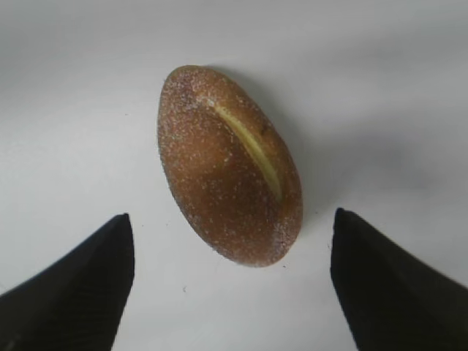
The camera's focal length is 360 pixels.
real length of the loaf (meters): 0.11
the loaf width estimate (meters): 0.06
